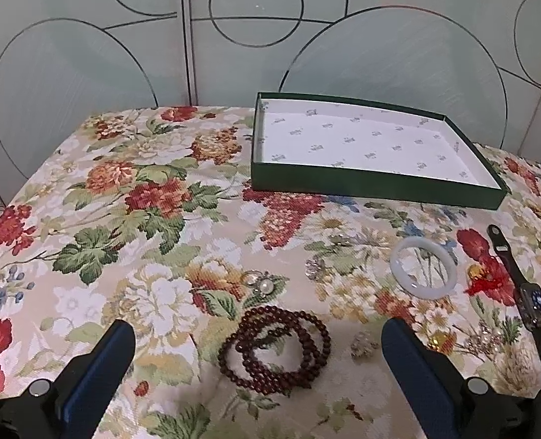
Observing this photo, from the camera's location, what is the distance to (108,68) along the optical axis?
45.9cm

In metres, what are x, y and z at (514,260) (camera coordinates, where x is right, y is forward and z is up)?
(0.276, 0.259, -0.041)

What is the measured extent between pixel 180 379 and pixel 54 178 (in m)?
0.320

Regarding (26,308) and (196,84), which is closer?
(26,308)

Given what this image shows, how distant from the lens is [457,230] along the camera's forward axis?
11.49 inches

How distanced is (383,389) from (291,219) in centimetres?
17.2

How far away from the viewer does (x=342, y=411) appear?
16.3 cm

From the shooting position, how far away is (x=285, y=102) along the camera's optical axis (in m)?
0.447

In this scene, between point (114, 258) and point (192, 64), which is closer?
point (114, 258)

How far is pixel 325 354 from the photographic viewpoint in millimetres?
193

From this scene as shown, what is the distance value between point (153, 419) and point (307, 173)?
251mm

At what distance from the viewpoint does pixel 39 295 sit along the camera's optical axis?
208mm

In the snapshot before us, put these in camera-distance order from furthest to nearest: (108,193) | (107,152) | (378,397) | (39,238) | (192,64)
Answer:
(192,64) > (107,152) > (108,193) > (39,238) > (378,397)

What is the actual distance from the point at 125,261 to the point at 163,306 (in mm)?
61

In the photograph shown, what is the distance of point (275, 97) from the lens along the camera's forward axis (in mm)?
442

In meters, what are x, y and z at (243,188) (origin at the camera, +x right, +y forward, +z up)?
(-0.028, 0.318, 0.032)

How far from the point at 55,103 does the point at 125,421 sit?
63.6 cm

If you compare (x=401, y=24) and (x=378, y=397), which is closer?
(x=378, y=397)

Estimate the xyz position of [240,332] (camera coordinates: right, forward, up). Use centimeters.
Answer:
(-2.1, 20.3, -8.0)

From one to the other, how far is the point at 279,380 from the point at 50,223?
285 mm

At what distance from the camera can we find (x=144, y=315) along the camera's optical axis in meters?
0.207

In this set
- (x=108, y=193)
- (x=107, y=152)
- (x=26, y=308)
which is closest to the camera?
(x=26, y=308)

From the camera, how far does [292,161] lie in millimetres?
359
